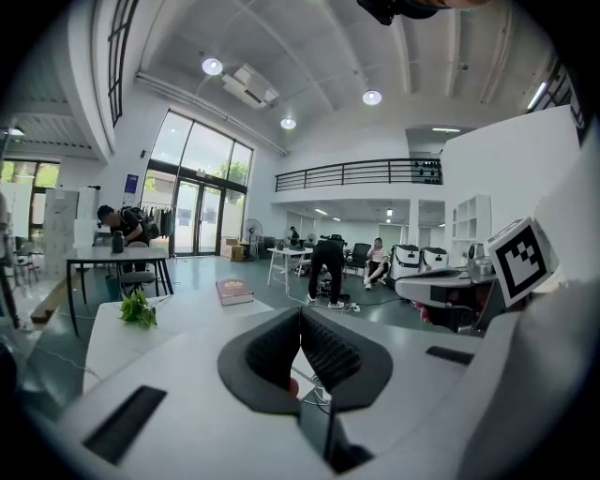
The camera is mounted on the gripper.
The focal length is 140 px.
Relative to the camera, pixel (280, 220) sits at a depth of six hundred thirty-three centimetres.
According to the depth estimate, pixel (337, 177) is four hundred sixty centimetres from the camera.
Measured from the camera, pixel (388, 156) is three hundred sixty-eight centimetres away.
